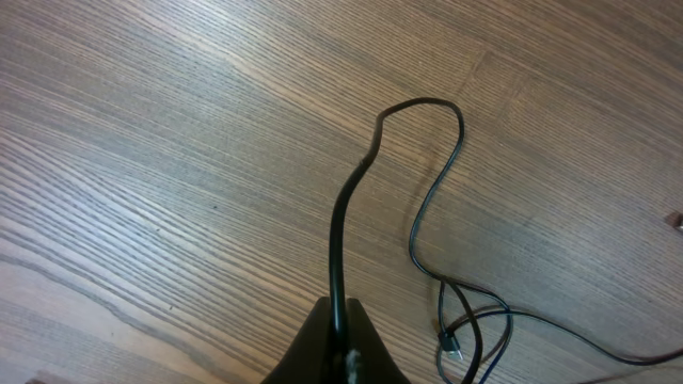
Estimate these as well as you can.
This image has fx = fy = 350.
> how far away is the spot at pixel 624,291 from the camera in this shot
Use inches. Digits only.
11.6
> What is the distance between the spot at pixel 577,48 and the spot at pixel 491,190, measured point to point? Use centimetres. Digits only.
11.8
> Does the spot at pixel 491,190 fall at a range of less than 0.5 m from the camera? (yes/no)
yes
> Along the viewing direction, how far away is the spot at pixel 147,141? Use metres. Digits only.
0.269
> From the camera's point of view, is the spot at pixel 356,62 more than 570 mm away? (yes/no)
no
